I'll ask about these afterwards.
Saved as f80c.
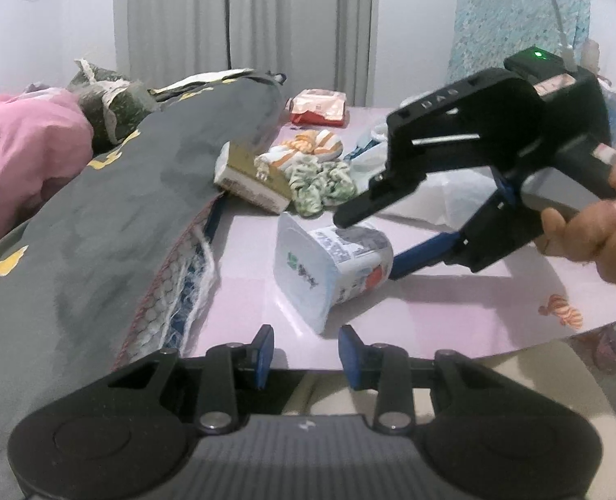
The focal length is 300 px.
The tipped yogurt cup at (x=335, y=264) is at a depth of 15.1 cm.
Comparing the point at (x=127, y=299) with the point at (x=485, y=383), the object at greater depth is the point at (x=127, y=299).
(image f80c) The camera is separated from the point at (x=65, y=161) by 26.9 cm.
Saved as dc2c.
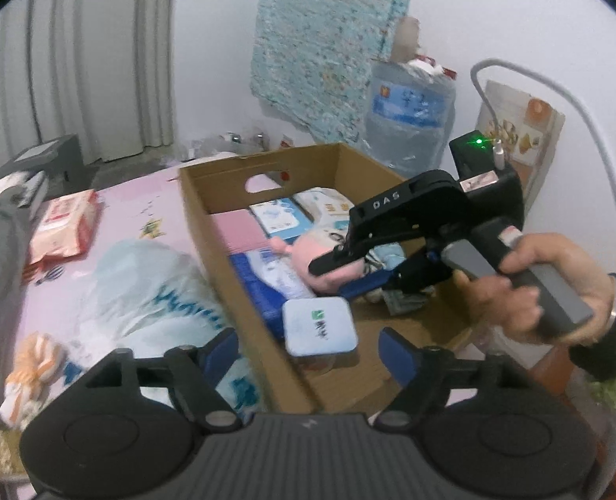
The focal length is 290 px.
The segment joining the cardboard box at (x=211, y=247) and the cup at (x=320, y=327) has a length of 12.0 cm.
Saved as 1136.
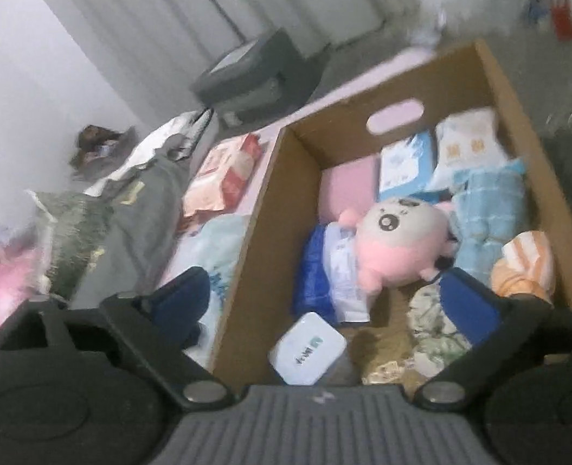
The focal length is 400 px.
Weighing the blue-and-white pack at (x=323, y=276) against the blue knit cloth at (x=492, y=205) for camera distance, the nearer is the blue knit cloth.
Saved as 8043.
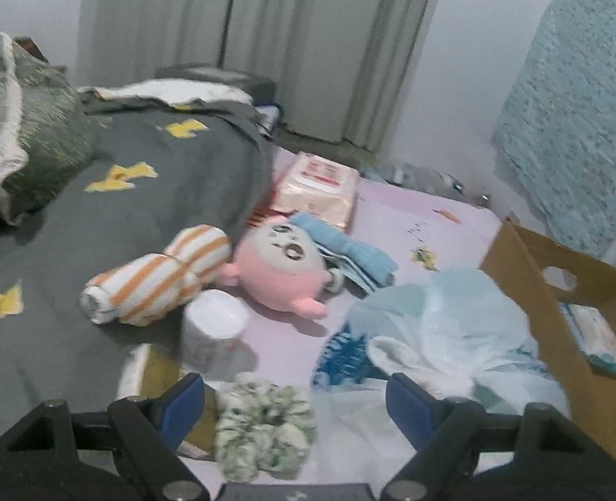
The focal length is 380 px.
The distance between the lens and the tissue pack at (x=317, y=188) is 52.3 cm.
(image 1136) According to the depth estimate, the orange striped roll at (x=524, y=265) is 26.3 cm from the camera.
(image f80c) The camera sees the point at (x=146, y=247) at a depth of 16.9 cm.
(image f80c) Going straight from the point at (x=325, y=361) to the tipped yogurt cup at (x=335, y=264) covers 6.0 cm.
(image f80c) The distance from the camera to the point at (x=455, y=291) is 21.6 cm.
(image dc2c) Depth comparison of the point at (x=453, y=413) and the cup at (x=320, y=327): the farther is the cup at (x=320, y=327).
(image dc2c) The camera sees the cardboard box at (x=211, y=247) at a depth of 25.2 cm.
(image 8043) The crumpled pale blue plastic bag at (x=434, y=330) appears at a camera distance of 27.6 cm.
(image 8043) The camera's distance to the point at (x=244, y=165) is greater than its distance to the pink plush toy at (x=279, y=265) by 15.9 cm.
